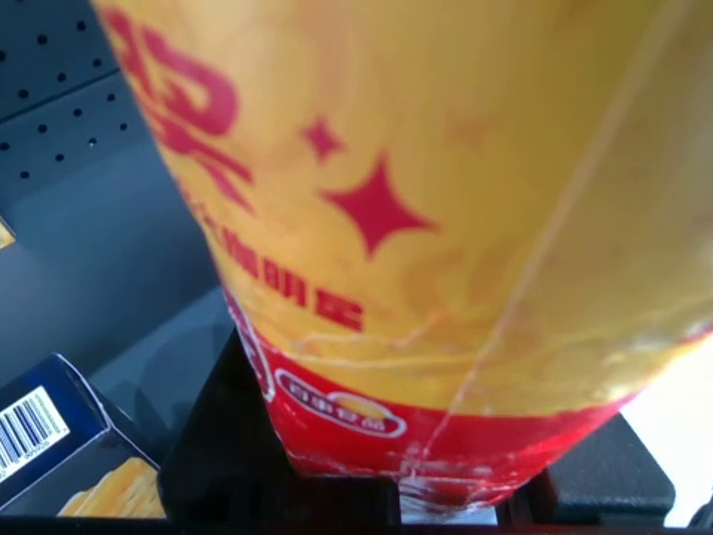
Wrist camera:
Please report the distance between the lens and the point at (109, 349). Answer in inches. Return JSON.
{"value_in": 12.6}
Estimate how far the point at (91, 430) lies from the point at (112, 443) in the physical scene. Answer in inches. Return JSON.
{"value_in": 0.4}
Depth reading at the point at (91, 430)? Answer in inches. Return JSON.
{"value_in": 6.1}
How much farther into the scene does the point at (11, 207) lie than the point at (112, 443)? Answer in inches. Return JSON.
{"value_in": 8.1}
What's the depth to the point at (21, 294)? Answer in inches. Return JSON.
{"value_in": 12.9}
